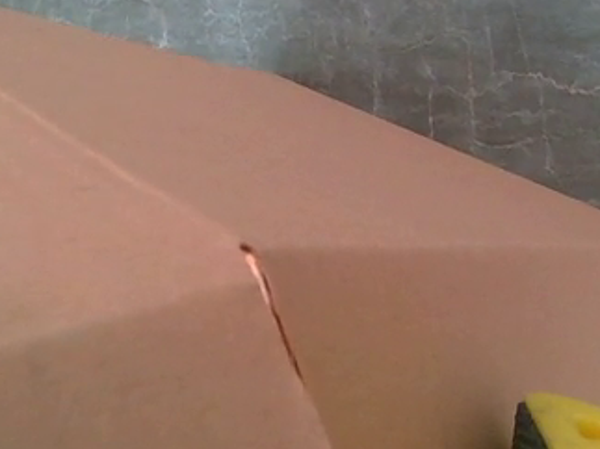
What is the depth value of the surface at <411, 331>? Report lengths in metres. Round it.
roughly 0.08 m
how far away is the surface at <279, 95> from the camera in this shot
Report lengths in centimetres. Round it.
roughly 20 cm
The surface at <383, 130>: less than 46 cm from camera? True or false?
true
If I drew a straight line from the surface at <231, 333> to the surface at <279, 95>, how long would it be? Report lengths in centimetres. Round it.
roughly 14 cm
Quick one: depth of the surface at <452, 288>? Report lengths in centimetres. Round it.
roughly 9 cm
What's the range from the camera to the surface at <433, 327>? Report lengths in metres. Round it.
roughly 0.09 m
